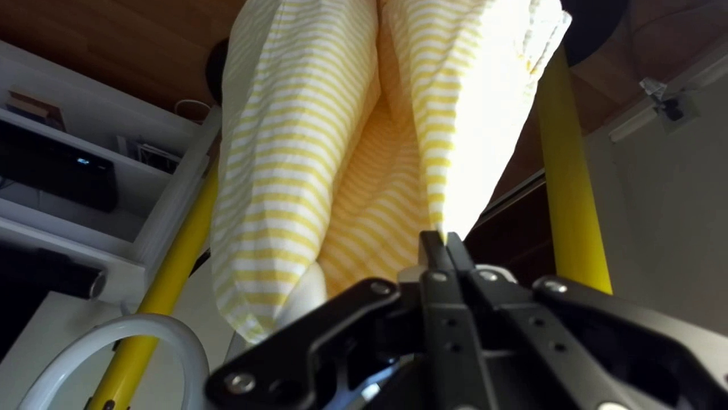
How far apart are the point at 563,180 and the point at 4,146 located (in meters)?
1.451

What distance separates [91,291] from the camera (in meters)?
1.022

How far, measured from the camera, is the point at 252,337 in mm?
164

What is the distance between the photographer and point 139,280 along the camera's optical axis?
111.5 cm

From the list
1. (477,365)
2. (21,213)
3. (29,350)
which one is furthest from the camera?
(29,350)

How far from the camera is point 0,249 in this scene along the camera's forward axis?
3.348 ft

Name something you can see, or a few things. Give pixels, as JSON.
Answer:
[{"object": "yellow-and-white striped cloth", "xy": [285, 171]}]

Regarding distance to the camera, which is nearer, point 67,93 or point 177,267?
point 177,267

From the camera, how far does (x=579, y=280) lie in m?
0.546

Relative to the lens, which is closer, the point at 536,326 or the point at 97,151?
the point at 536,326

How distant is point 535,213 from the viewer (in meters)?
1.403

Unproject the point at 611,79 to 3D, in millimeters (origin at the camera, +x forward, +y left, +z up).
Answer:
(1077, -629, 331)

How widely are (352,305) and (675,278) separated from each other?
1.020m

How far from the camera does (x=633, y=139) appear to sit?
43.46 inches

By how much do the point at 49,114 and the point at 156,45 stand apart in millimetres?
452

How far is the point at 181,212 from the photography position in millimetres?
1183

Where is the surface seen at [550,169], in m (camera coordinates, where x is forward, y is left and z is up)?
(0.674, -0.295, 0.061)

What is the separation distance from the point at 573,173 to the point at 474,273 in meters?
0.592
